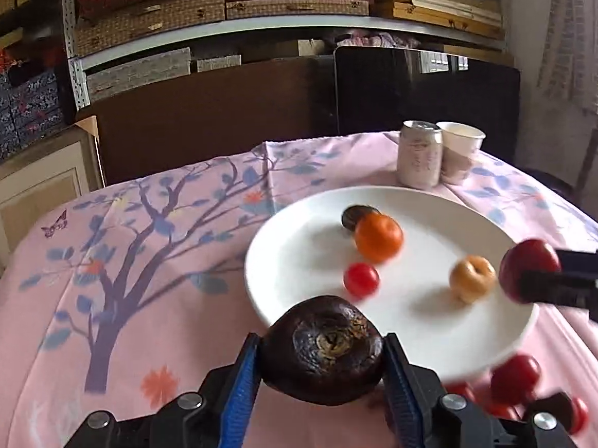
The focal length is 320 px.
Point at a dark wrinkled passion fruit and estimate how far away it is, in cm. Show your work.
Pixel: (320, 353)
Endpoints: (259, 350), (381, 350)
Size in the image = 381 − 259 = 122 px
Physical size ≈ 4.2 cm
Distance = focal length × physical size / size in the image = 320 × 4.2 / 122 = 11.0 cm
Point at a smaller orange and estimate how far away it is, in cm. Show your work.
Pixel: (377, 235)
Endpoints: (360, 219), (395, 254)
Size in the image = √((395 − 360)² + (254 − 219)²) = 49 px
Physical size ≈ 4.4 cm
Distance = focal length × physical size / size in the image = 320 × 4.4 / 49 = 28.7 cm
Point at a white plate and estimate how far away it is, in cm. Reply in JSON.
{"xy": [298, 258], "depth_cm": 29.6}
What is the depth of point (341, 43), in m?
1.00
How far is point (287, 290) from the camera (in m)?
0.26
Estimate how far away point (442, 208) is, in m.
0.34
